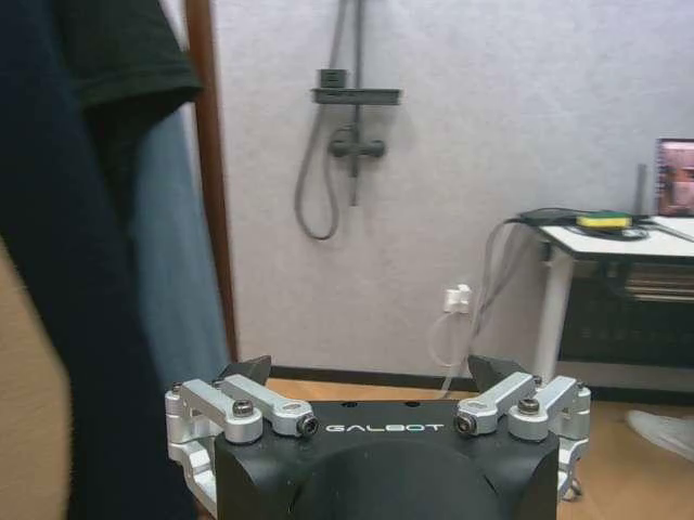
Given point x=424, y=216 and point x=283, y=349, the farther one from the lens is point x=283, y=349.
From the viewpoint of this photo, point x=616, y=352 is 1.25 m away.
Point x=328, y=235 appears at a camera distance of 1.41 m.
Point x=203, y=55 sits 0.67 m from the camera.
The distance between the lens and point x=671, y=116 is 1.22 m.
